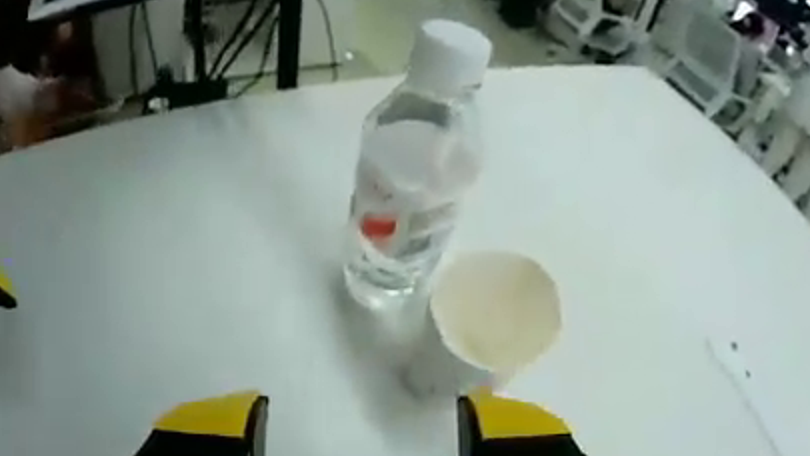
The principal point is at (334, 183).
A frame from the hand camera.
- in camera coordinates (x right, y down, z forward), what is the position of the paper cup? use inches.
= (2.8, 2.3, 7.6)
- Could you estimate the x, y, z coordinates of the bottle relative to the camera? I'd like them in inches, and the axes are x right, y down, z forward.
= (1.3, -0.9, 7.2)
